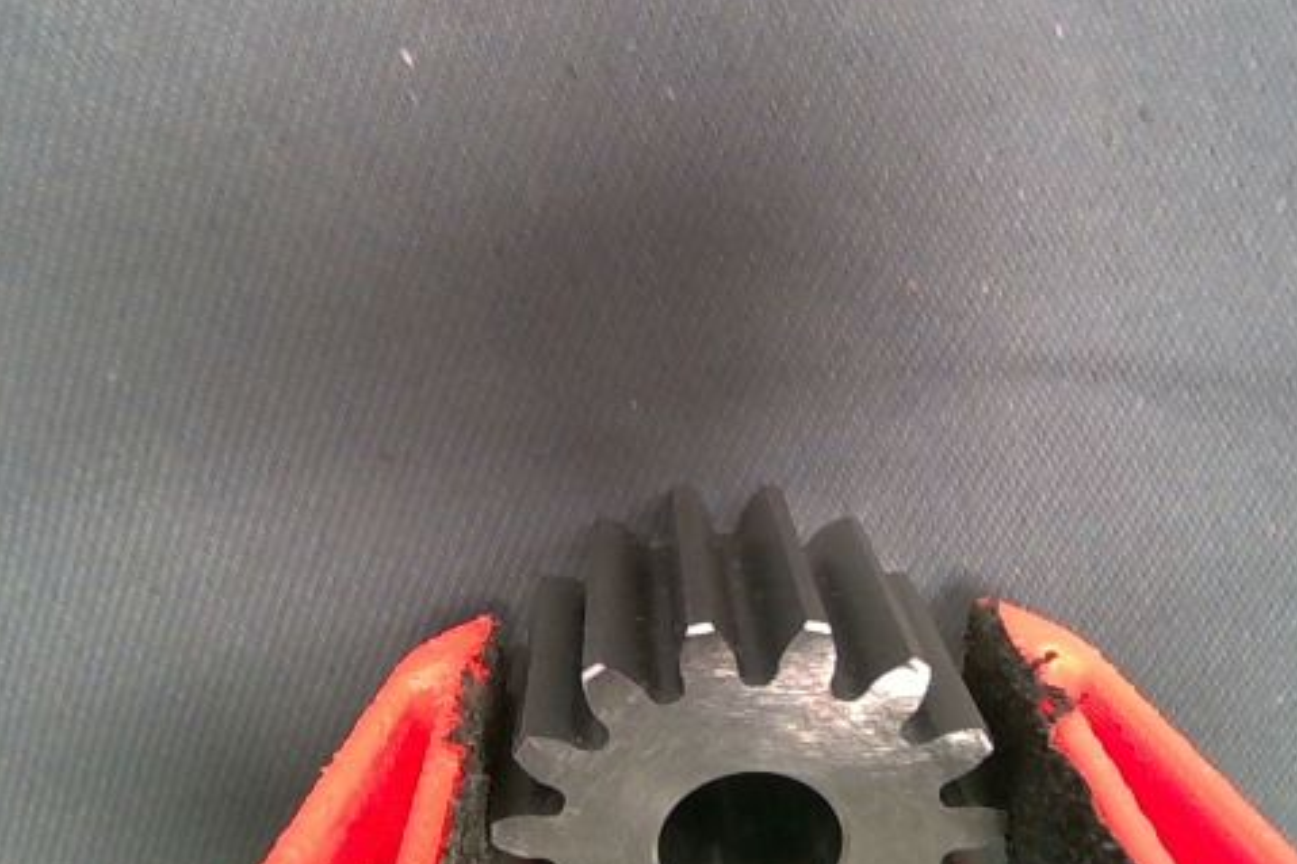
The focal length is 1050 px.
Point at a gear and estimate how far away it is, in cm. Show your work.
Pixel: (754, 721)
Opposite edges: (518, 761), (978, 761)
Span in the image = 978 - 518 = 460 px
Actual span ≈ 3.4 cm
Depth = focal length * actual span / span in the image = 1050 * 3.4 / 460 = 7.8 cm
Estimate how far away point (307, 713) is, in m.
0.099
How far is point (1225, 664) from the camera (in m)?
0.100
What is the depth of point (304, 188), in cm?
8.2
